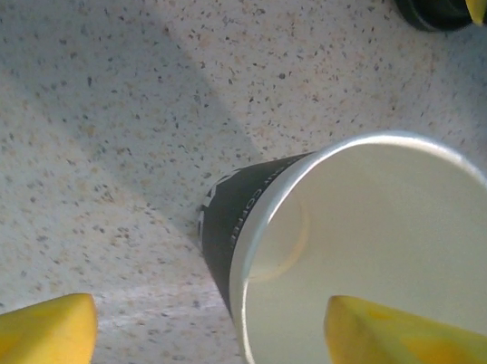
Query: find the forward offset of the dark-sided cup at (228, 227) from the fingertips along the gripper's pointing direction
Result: 1.1 in
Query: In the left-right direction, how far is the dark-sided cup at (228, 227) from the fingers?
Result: 0.2 in right
